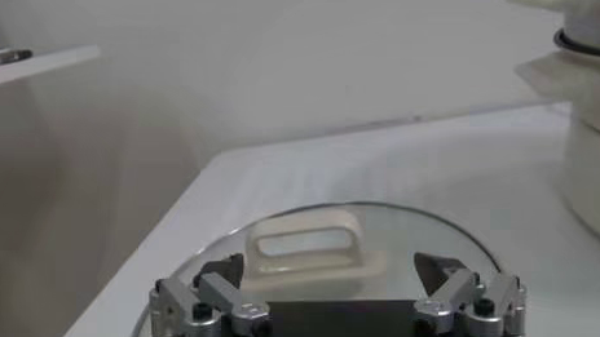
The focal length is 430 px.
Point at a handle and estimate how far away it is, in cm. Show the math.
Location: (308, 258)
Edge pixels: (246, 248), (361, 235)
Size in the image = sqrt((361 - 246)^2 + (248 - 235)^2) = 116 px
Real size: about 8.5 cm
Distance from the camera = focal length * real size / size in the image = 430 * 8.5 / 116 = 31.5 cm
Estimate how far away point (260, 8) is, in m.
0.636
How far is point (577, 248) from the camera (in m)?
0.326
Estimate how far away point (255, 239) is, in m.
0.308
